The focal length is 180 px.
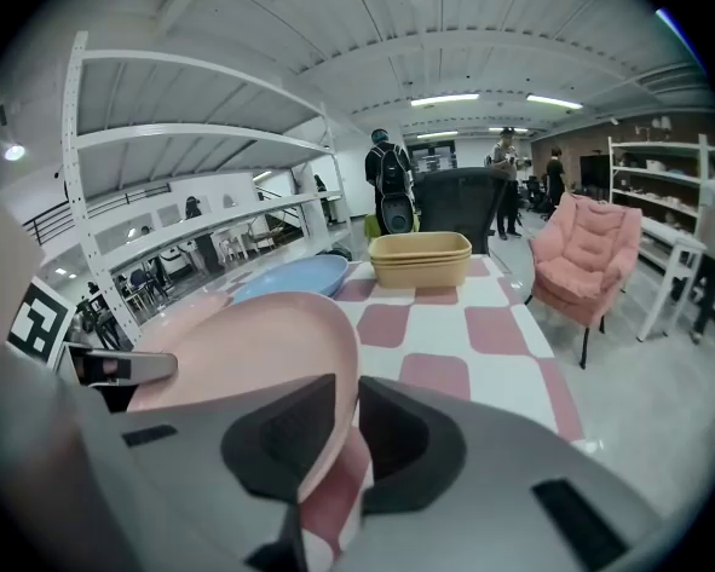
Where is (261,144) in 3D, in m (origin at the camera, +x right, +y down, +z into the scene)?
(-0.594, -0.903, 0.903)

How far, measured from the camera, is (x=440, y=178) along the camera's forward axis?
2.030 ft

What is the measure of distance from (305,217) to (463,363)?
7.390 ft

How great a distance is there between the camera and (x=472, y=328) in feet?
0.626

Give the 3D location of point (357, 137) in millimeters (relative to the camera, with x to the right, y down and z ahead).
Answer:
(36, -4068, 4202)

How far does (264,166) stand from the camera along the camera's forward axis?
140.8 centimetres

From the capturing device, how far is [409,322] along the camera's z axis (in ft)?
0.737

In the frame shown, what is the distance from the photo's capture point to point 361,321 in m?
0.247

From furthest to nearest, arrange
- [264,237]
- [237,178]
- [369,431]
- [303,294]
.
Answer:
[237,178], [264,237], [303,294], [369,431]

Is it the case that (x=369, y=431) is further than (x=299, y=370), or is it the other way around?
(x=299, y=370)

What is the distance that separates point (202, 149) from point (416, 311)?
128.6cm

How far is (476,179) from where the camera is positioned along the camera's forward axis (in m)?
0.638

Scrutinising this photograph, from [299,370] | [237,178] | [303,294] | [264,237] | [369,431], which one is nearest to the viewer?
[369,431]

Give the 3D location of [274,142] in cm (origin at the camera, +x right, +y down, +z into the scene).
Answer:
(-51.2, -90.7, 90.7)

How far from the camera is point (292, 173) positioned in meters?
1.826

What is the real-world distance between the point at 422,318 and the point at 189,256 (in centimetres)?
573.8

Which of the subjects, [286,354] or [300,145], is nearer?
[286,354]

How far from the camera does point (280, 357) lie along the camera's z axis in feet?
0.547

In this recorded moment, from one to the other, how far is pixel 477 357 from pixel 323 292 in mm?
221

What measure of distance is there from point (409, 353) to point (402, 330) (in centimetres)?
3.7

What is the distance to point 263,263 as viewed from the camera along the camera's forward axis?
1.252m

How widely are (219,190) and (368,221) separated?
11.584ft
